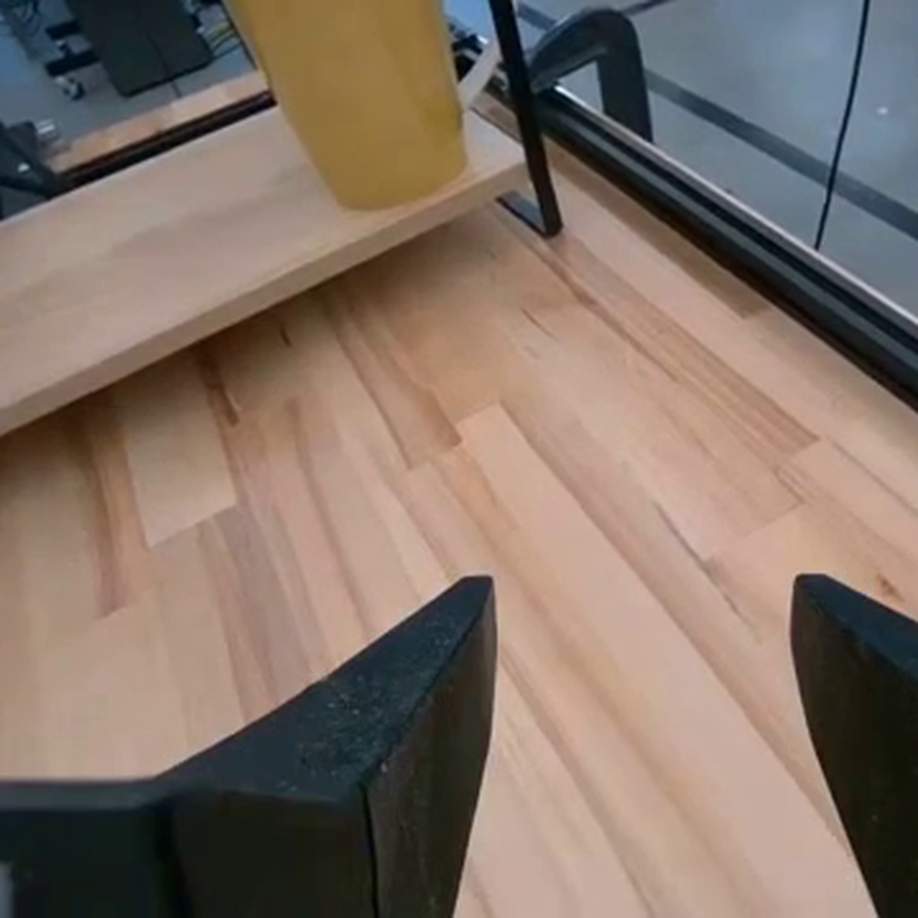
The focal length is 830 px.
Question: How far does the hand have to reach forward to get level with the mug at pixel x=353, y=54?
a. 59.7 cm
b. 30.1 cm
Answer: b.

